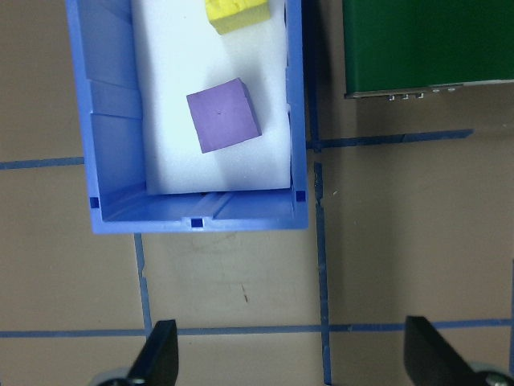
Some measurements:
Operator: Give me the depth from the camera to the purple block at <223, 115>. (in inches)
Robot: 14.5 in
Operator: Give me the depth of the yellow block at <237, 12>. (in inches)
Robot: 13.9 in
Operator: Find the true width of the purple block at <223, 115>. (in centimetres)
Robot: 6.1 cm
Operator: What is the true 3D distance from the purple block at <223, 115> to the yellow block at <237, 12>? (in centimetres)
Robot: 9.7 cm
